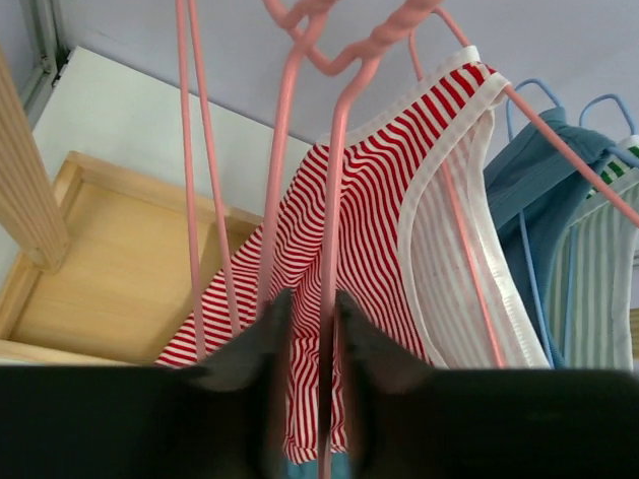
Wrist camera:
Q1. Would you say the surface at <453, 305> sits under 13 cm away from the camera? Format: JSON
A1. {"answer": false}

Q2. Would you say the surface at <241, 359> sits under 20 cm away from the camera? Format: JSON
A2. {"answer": true}

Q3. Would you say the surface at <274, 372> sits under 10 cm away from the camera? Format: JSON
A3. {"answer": true}

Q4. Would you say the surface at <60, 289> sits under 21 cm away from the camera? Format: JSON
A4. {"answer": false}

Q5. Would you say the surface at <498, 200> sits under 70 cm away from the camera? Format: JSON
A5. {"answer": true}

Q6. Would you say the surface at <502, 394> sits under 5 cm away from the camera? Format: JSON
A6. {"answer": true}

